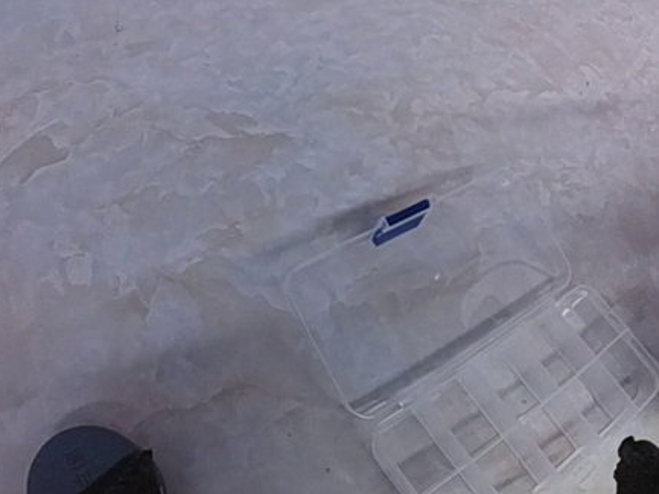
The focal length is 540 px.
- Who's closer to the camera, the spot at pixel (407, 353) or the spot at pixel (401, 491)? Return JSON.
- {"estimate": "spot at pixel (401, 491)"}
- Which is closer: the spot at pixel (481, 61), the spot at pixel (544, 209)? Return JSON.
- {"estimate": "spot at pixel (544, 209)"}
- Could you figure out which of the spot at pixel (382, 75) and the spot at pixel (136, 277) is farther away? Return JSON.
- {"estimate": "spot at pixel (382, 75)"}
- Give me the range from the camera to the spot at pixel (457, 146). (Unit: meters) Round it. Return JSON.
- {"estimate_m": 0.29}
